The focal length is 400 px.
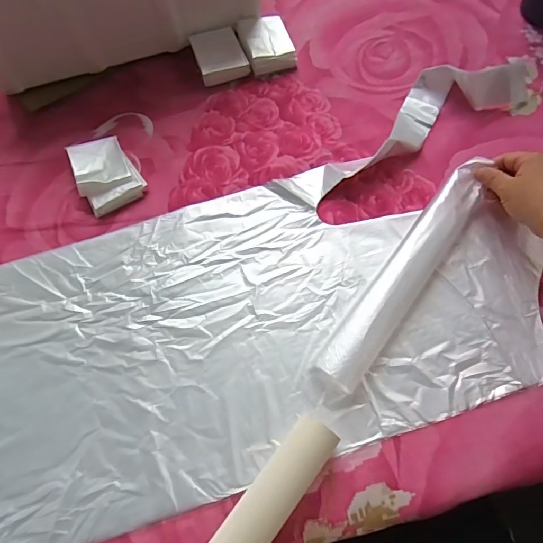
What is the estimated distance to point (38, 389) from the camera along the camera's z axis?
16.16 inches

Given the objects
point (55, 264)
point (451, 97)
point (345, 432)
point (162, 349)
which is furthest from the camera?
point (451, 97)

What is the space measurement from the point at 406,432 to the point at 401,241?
0.20 m

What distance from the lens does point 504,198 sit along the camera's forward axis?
1.350ft

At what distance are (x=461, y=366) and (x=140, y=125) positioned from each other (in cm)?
49.1

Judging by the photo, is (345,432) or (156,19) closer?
(345,432)

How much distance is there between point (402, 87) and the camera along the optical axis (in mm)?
541

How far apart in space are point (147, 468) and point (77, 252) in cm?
25.5

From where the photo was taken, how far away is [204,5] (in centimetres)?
55.4

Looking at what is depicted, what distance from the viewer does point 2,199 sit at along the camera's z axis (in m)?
0.51

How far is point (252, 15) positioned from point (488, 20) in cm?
33.7

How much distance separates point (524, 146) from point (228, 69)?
0.40 m

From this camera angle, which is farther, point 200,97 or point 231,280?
point 200,97

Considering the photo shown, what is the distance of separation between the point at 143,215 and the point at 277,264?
17.7cm

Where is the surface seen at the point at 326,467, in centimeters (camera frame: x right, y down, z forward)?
(5.1, 18.0, 37.0)

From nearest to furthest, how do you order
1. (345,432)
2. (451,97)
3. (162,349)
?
(345,432), (162,349), (451,97)

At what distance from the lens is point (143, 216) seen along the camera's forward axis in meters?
0.49

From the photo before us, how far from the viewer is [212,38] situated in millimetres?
575

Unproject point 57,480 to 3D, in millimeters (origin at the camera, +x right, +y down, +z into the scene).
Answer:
(-203, 198, 381)

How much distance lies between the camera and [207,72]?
551 millimetres

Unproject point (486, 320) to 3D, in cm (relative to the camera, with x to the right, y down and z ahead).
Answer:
(22.0, 5.0, 41.1)

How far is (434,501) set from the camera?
1.181 ft

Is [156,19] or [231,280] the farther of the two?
[156,19]
